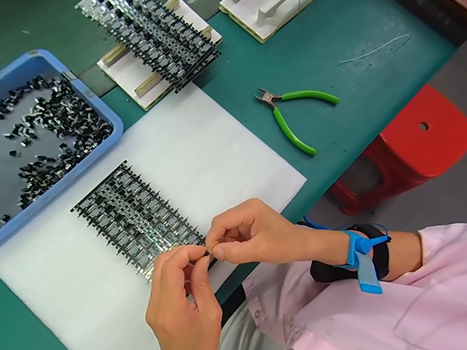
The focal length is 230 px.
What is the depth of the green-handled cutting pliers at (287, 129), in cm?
32.3
